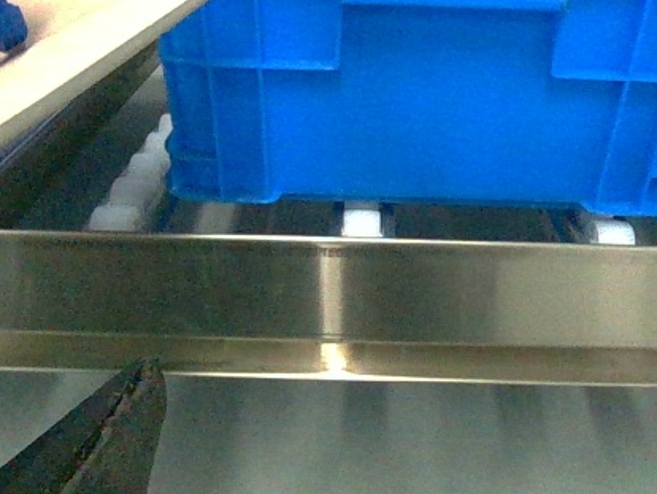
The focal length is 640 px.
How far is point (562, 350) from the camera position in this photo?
331 mm

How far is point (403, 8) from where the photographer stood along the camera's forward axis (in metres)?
0.30

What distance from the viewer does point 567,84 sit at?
1.074 feet

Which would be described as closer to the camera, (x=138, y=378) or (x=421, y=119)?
(x=138, y=378)

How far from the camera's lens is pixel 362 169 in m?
0.36

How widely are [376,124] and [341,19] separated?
61mm

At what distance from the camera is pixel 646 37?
31.0cm

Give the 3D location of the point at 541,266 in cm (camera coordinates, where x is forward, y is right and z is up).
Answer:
(31.1, 10.5, -1.0)

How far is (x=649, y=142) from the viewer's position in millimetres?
341

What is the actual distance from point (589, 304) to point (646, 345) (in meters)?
0.04

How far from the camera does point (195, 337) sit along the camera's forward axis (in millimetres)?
338

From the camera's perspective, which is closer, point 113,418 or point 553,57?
point 113,418

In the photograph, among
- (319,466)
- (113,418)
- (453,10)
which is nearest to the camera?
(113,418)

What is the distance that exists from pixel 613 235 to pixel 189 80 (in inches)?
9.91

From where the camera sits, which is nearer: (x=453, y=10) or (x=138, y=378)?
(x=138, y=378)

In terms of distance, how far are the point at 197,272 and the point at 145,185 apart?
151 millimetres

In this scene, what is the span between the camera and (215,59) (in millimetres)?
335

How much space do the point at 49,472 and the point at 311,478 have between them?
601 mm

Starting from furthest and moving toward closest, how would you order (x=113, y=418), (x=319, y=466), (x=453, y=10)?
(x=319, y=466) > (x=453, y=10) > (x=113, y=418)

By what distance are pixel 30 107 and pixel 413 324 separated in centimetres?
20.5

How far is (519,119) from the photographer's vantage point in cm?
34.0

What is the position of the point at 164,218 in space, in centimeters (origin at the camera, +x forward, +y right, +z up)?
(43.1, -10.9, 1.9)

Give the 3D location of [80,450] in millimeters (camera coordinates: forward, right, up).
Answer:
(77, -29, -24)
